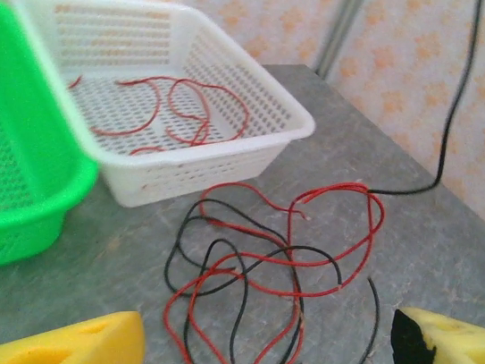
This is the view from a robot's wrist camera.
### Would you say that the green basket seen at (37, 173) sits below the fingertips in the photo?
no

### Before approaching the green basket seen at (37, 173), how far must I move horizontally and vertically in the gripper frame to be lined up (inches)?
left by 9.5, down by 2.5

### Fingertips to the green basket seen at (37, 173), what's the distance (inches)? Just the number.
14.3

